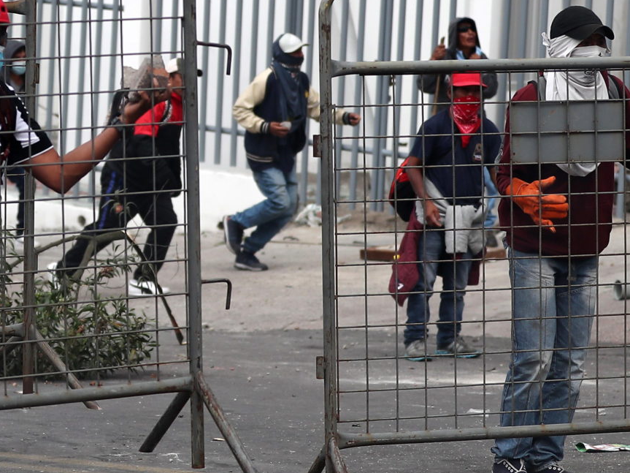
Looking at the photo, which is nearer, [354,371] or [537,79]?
[537,79]

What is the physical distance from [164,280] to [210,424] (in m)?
9.75

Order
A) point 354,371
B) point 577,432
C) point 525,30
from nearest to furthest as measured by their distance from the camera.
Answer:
point 577,432 < point 354,371 < point 525,30

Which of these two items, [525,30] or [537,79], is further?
[525,30]

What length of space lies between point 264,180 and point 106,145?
13398 mm

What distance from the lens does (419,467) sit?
14.7 meters

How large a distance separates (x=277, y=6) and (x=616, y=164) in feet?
56.6

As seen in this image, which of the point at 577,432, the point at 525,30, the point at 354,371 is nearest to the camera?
the point at 577,432

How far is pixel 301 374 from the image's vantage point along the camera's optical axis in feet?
64.7

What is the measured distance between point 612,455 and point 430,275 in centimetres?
604

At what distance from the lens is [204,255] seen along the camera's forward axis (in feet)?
94.6

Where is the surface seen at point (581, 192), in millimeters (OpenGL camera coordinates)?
(1002, 165, -13465)

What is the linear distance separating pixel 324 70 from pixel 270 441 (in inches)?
161

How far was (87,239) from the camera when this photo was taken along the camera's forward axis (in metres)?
19.8

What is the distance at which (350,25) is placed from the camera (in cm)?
3237

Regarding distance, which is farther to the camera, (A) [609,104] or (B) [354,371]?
(B) [354,371]

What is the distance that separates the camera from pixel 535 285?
13.6m

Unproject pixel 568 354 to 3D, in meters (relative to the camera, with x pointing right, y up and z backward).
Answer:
(0.96, -0.45, -13.62)

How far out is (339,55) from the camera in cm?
3048

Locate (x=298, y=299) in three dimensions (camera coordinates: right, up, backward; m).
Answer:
(-0.11, -0.44, -24.77)

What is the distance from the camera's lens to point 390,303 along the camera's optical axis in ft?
78.0

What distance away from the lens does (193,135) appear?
13943 millimetres

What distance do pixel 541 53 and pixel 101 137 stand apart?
1630cm
